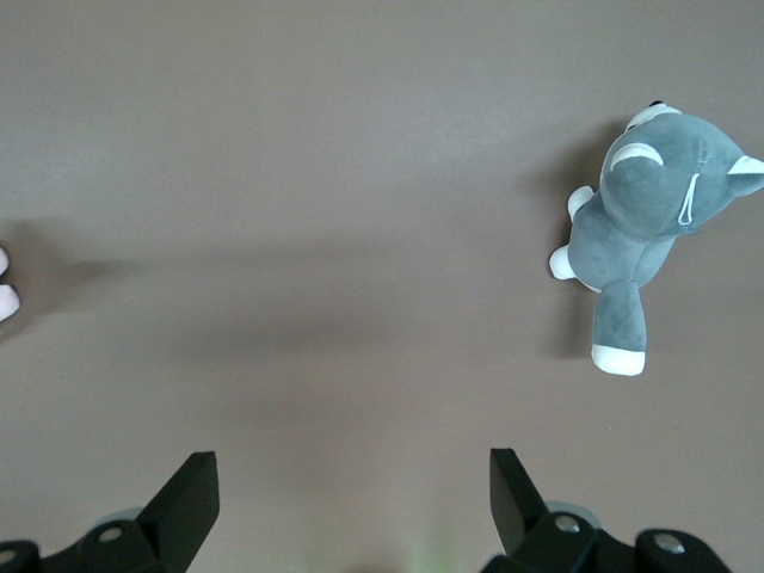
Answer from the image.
Operator: lateral offset of the toy located at 672,172 from the end effector's fingertips.
Robot: 26.1 centimeters right.
Operator: Estimate how much forward motion is left before the fingertips come level with the toy located at 672,172.
Robot: 24.5 centimeters.
